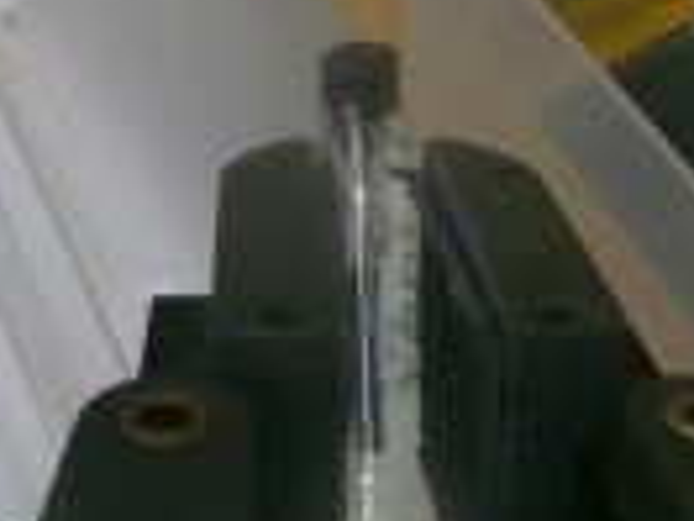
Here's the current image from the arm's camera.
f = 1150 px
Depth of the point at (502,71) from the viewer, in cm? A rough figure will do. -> 17cm
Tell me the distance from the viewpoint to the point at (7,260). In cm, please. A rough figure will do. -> 14cm
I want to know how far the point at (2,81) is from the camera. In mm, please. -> 152mm
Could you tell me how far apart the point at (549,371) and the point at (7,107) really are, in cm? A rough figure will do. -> 10cm
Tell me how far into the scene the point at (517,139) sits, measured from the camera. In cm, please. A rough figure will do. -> 18cm
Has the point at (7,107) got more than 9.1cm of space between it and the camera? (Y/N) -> Y
